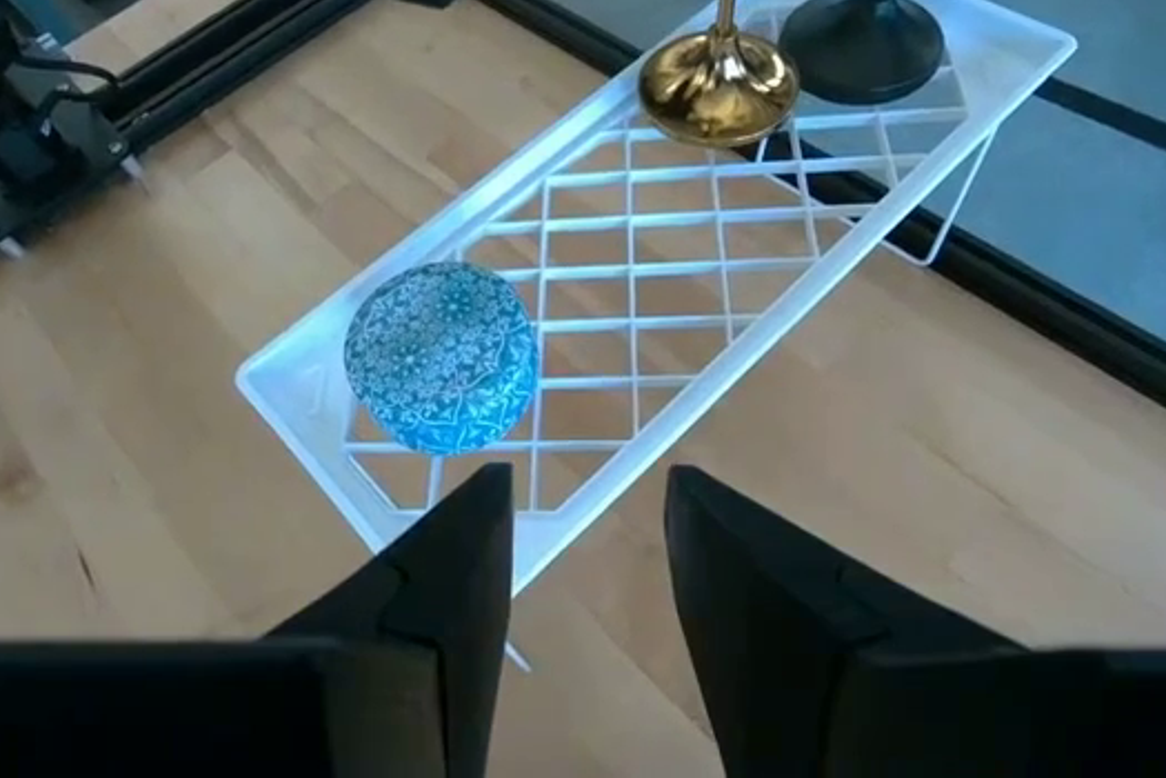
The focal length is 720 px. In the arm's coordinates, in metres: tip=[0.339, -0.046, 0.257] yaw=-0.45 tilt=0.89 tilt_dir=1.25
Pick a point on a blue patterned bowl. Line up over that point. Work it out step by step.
Blue patterned bowl: at (440, 358)
Spot straight below the gripper: (645, 691)
Gap right in the picture: about -0.053 m
Gap up in the picture: about 0.080 m
Picture right, in the arm's axes = (cos(yaw), sin(yaw)) = (cos(-0.45), sin(-0.45)) = (0.900, -0.435)
Picture up, in the arm's axes = (-sin(yaw), cos(yaw)) = (0.435, 0.900)
Move = gap right * picture right + gap up * picture up = -0.053 * (0.900, -0.435) + 0.080 * (0.435, 0.900) = (-0.013, 0.095) m
New position = tip + move = (0.339, -0.046) + (-0.013, 0.095) = (0.326, 0.049) m
Distance to move = sqrt((-0.013)^2 + 0.095^2) = 0.096 m
Lined up to begin with (within 0.02 m)? 0.096 >= 0.02, so no
